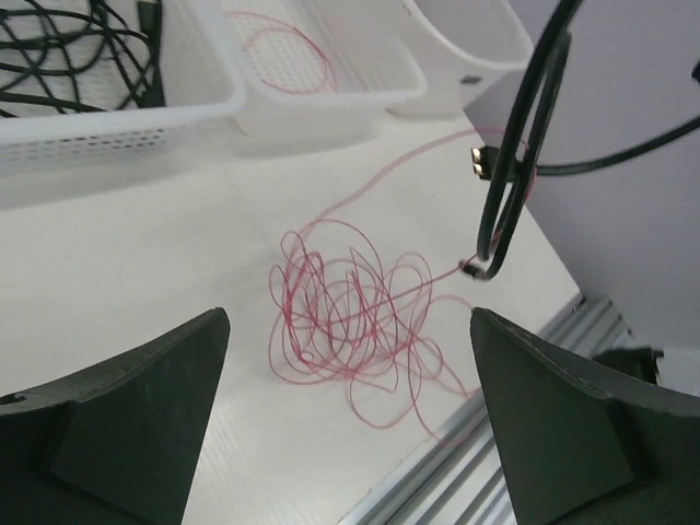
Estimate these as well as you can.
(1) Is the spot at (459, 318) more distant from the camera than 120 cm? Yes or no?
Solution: No
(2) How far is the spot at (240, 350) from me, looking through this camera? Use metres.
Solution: Approx. 0.397 m
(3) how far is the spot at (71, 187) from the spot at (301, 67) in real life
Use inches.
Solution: Approx. 14.1 in
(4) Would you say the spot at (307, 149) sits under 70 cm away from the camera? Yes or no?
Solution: Yes
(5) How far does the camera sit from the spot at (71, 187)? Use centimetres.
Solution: Approx. 38.3 cm
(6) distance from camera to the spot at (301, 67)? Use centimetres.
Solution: Approx. 60.2 cm
